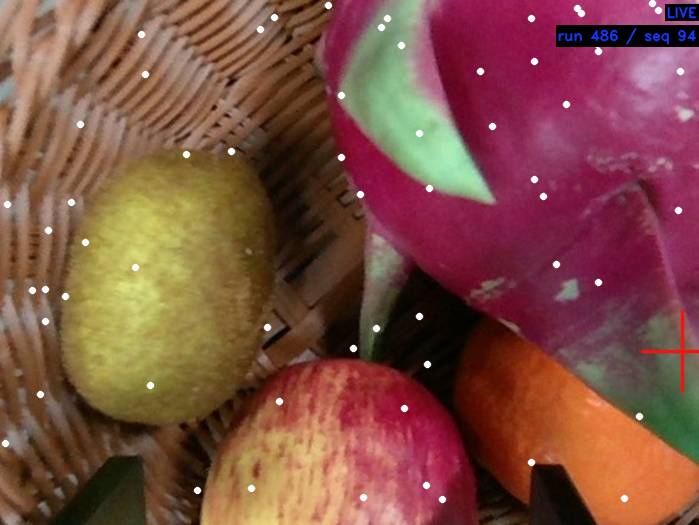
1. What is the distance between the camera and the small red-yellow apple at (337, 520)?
14.7cm.
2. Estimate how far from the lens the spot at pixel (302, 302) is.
21.1cm.
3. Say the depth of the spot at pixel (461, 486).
16.4cm.
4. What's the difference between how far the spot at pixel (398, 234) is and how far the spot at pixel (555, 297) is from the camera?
2.3cm.
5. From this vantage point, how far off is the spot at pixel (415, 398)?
17.0cm.
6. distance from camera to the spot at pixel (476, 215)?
12.6cm.
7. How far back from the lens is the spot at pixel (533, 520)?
14.6cm.
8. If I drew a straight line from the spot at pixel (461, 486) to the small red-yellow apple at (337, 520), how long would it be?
3.5cm.
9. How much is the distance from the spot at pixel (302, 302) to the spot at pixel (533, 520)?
9.8cm.
